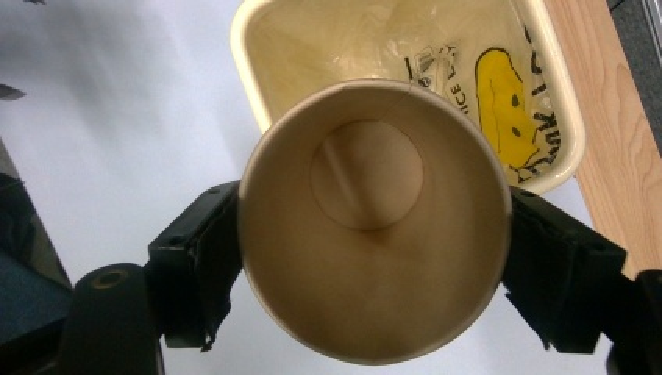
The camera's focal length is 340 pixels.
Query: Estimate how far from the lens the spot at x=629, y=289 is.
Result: 6.3 cm.
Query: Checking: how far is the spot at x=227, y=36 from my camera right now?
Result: 31.7 cm.
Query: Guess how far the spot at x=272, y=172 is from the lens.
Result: 9.0 cm.
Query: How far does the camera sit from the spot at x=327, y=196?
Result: 16.0 cm.
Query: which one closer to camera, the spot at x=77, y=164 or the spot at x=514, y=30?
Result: The spot at x=514, y=30.
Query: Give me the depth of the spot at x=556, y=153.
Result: 18.1 cm.
